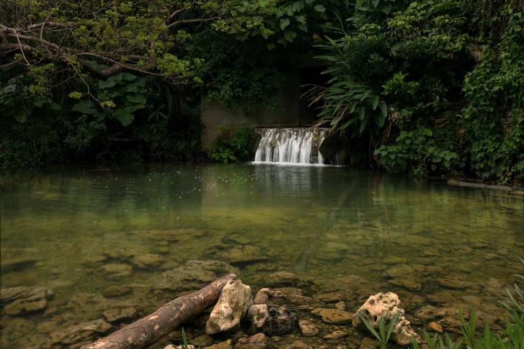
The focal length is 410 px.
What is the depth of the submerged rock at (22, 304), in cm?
286.9
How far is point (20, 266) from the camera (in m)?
3.730
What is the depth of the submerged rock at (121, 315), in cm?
271.1
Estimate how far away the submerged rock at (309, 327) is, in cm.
253.3
